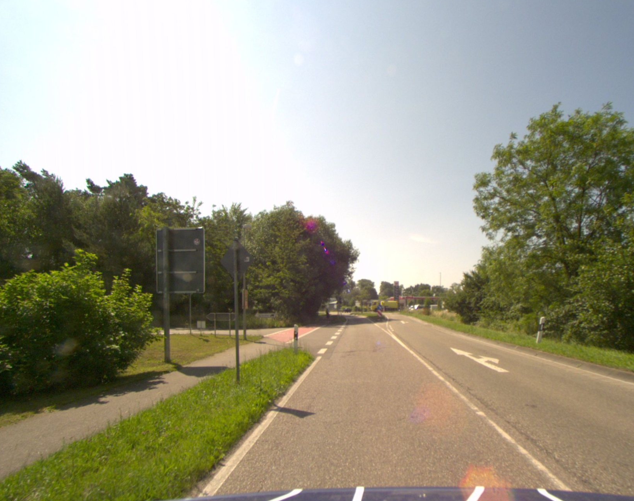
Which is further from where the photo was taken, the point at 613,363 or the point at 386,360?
the point at 386,360

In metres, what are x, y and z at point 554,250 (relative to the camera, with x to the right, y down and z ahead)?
(11.47, -0.05, 15.92)

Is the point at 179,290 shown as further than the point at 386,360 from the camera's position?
Yes

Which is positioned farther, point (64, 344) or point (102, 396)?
point (64, 344)

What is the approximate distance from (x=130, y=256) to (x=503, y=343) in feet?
98.6

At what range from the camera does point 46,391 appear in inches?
341

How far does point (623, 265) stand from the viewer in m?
9.61

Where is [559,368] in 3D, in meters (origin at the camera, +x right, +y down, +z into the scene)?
(6.05, 2.88, 7.75)

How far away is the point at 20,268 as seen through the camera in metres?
31.4

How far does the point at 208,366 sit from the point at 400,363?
6.16m

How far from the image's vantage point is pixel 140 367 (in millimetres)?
11932

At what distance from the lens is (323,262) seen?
4441cm

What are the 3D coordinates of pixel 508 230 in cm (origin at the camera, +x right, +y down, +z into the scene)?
(838, -87, 1471)

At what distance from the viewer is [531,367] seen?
27.2ft

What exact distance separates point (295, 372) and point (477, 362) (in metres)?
5.25

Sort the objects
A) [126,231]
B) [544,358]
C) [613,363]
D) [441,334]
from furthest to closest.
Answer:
[126,231], [441,334], [544,358], [613,363]

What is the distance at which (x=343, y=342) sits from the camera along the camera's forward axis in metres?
16.5

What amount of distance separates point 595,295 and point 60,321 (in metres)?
14.5

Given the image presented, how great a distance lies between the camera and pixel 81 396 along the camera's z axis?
8.38 meters

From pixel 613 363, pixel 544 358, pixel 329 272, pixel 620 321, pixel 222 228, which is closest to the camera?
pixel 613 363

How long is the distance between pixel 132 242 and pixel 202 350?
2039 centimetres

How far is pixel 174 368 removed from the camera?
37.1ft

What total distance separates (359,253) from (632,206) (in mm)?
38019
